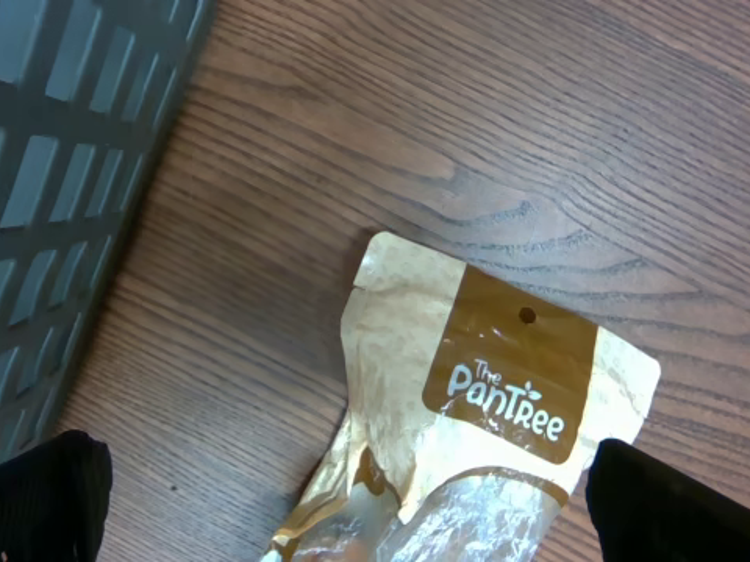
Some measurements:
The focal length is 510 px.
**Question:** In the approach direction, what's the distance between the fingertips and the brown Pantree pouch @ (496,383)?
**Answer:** I'd say 10.0 centimeters.

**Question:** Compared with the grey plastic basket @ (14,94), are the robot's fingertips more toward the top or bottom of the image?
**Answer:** The robot's fingertips are closer to the bottom edge than the grey plastic basket @ (14,94).

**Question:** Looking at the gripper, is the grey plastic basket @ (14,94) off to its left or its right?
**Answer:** Hmm, left.

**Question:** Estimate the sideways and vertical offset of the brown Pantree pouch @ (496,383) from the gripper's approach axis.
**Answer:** Go 6.4 centimeters to the right and 5.8 centimeters down.

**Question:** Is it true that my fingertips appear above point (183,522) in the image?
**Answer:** Yes.

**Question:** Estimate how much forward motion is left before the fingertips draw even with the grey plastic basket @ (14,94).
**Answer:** 4.8 centimeters from the fingertips.

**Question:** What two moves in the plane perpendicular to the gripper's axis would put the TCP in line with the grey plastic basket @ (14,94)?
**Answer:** Aligning the claw with the grey plastic basket @ (14,94) in the gripper frame takes 7.3 centimeters to the left and 6.0 centimeters up.

